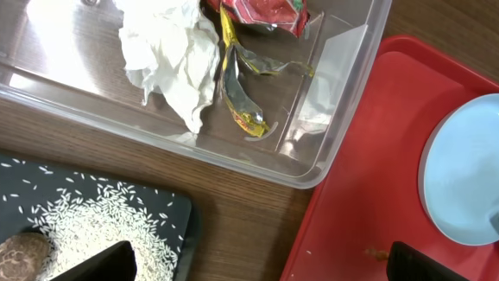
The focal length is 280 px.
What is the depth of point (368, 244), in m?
0.333
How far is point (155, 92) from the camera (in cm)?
25.9
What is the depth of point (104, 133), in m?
0.257
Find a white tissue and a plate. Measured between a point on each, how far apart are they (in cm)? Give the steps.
White tissue: pixel (168, 35), depth ≈ 23.0 cm
Plate: pixel (479, 169), depth ≈ 34.9 cm
Gap in the image plane ≈ 36.9 cm
Depth gap = 34.9 − 23.0 = 11.9 cm
Total distance = √(gap in the image plane² + depth gap²) = √(36.9² + 11.9²) = 38.8 cm
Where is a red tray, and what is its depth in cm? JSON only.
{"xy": [365, 214], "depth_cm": 32.7}
